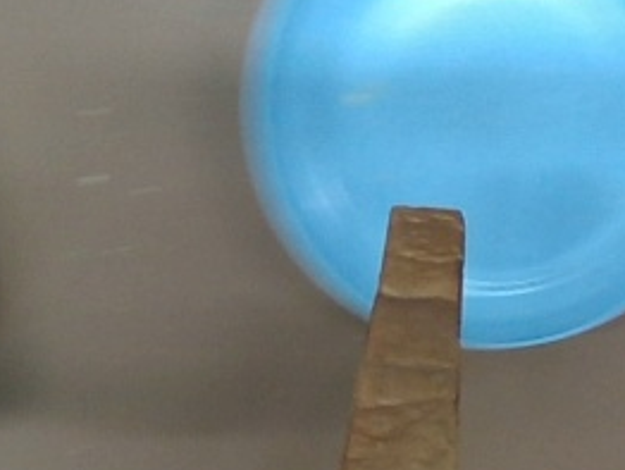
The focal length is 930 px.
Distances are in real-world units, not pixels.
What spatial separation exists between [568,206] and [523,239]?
0.081 feet

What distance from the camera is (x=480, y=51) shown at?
388 millimetres

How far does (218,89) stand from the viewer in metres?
0.42

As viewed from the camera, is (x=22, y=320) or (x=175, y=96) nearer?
(x=175, y=96)

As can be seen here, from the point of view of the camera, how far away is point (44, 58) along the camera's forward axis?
1.387 ft

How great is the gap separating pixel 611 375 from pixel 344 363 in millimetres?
130

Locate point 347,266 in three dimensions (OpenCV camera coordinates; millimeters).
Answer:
(16, 14, 413)

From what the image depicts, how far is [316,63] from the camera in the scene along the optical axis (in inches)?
15.54

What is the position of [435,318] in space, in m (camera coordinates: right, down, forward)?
(0.024, 0.017, 0.181)

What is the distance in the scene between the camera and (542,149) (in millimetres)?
395

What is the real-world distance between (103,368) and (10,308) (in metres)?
0.05

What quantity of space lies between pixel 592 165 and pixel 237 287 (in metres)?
0.17

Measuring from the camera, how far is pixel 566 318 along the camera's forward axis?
15.98 inches

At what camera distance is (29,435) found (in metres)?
0.48

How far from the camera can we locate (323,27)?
1.276 feet

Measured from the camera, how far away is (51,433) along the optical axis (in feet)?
1.58

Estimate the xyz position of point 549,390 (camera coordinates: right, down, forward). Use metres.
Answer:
(0.116, 0.075, 0.438)

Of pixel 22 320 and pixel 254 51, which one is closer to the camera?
pixel 254 51

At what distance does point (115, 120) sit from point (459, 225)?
0.825 ft

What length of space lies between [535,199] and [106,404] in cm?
23.5
